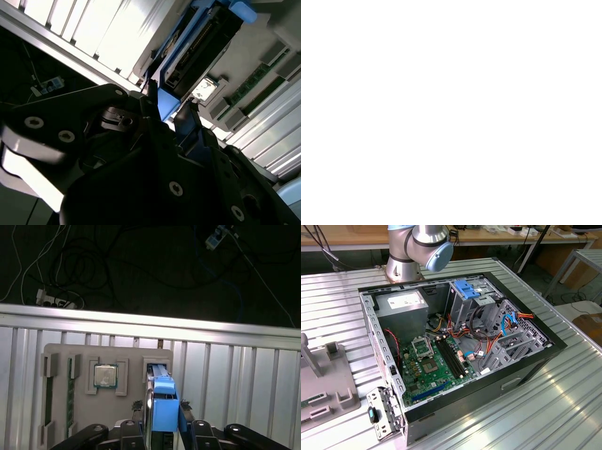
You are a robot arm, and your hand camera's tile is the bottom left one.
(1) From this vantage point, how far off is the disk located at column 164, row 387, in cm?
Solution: About 15.4cm.
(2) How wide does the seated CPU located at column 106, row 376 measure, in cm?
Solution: About 3.6cm.
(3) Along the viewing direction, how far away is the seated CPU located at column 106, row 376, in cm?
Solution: About 28.8cm.
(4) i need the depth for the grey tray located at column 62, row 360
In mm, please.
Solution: About 296mm.
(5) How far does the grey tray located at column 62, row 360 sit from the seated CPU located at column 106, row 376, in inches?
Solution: About 3.0in.
